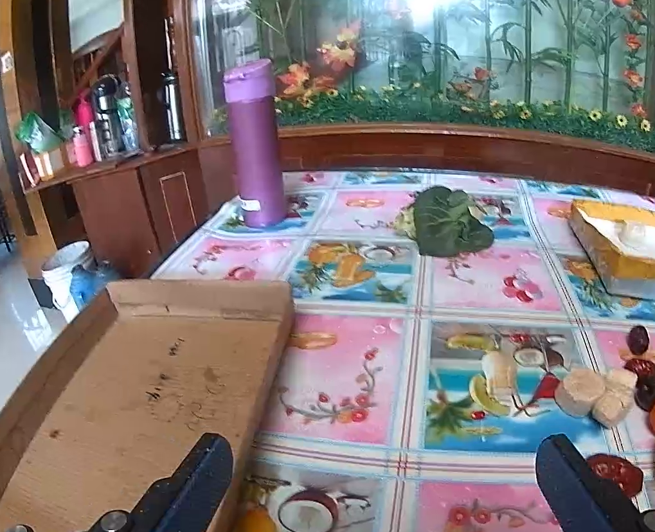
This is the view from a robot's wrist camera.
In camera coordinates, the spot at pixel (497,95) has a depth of 1188 millimetres.
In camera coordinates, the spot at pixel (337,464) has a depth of 211 millimetres.
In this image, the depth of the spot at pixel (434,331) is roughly 307 millimetres.
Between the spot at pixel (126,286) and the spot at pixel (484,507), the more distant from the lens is the spot at pixel (126,286).
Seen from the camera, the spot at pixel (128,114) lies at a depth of 1481 millimetres.
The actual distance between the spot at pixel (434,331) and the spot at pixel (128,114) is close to 1683 millimetres.
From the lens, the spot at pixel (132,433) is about 237 millimetres away.
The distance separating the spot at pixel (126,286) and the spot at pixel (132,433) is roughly 162 millimetres.
